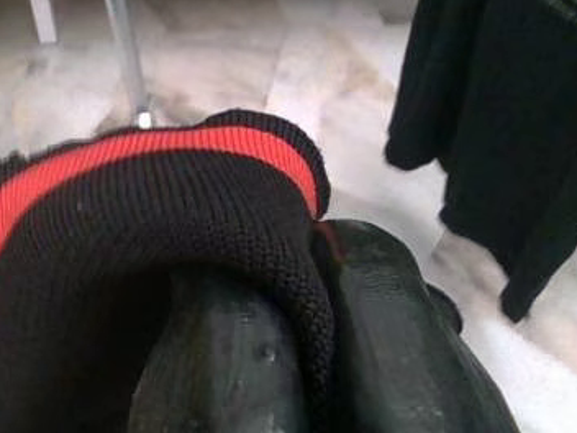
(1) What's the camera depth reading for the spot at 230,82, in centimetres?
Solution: About 129.2 centimetres.
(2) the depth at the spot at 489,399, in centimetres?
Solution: Roughly 6.6 centimetres from the viewpoint.
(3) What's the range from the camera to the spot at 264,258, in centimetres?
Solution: The spot at 264,258 sits about 6.7 centimetres away.
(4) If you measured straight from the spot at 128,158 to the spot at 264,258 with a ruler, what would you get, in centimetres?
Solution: About 2.4 centimetres, straight-line.
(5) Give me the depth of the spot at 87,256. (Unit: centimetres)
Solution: Approximately 7.3 centimetres.
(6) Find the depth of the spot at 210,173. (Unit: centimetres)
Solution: The spot at 210,173 sits about 7.6 centimetres away.
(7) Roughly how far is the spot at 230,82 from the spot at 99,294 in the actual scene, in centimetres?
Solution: Looks like 125.1 centimetres.
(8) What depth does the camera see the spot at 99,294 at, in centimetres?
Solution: Around 7.5 centimetres.
